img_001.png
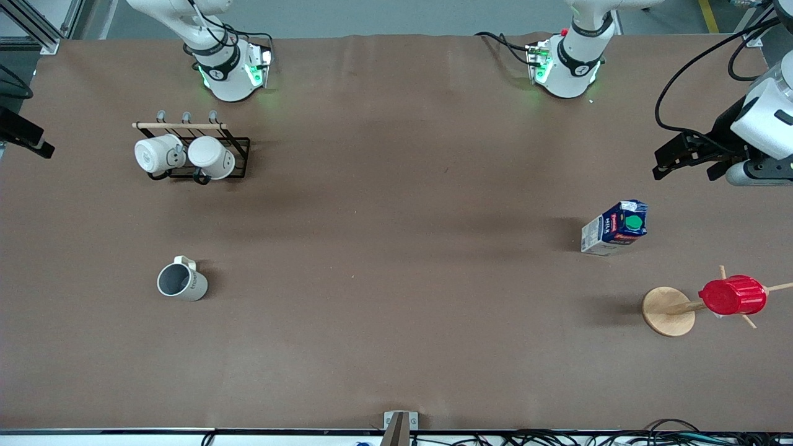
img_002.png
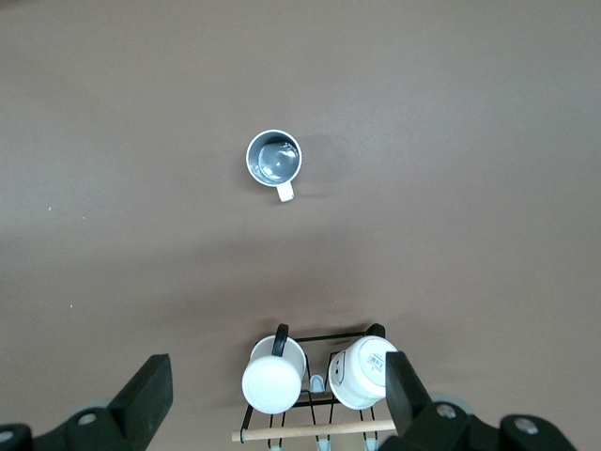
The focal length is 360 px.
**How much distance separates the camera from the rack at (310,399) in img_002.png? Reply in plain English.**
I'd estimate 64.3 cm.

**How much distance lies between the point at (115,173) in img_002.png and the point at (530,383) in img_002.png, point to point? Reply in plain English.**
roughly 84.6 cm

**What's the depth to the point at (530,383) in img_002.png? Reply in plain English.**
That's 66.5 cm.

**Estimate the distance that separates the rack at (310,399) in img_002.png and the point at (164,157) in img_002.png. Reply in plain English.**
roughly 50.0 cm

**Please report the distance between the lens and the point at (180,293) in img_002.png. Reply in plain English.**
The camera is 66.8 cm from the point at (180,293) in img_002.png.

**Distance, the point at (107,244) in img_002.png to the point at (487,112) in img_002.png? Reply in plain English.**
The distance is about 70.7 cm.

